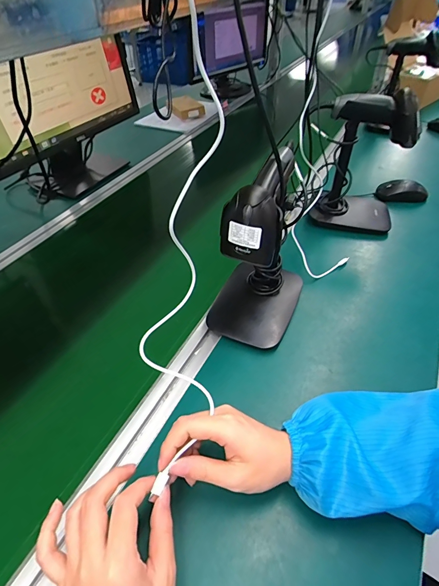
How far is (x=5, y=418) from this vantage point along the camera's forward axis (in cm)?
45.2

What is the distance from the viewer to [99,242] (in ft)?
2.879

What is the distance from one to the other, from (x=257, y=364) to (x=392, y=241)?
422 mm

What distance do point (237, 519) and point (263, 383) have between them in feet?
0.541

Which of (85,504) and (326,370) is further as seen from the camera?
(326,370)

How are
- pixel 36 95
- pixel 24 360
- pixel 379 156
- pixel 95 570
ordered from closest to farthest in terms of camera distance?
1. pixel 95 570
2. pixel 36 95
3. pixel 24 360
4. pixel 379 156

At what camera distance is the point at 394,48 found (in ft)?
3.398

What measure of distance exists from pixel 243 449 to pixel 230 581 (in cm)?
12.3

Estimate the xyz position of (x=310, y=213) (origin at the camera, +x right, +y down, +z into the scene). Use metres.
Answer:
(0.197, -0.172, 0.743)

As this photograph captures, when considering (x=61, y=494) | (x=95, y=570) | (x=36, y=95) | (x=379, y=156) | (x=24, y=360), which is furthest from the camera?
(x=379, y=156)

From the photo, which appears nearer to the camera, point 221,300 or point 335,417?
point 335,417

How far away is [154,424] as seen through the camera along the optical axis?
1.454 feet

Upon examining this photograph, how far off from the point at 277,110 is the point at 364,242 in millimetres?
1514

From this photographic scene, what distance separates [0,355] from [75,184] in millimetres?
467

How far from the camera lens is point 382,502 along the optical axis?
31.4cm

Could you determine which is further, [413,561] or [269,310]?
[269,310]

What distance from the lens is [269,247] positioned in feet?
1.324

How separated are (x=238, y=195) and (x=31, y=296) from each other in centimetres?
64.2

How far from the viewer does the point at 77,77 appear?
2.731ft

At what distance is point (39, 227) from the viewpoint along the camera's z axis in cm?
77.3

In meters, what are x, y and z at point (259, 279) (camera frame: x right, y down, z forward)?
(0.066, -0.023, 0.574)

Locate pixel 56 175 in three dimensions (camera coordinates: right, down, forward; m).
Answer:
(-0.443, -0.320, 0.936)

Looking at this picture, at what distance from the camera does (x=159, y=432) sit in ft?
1.418
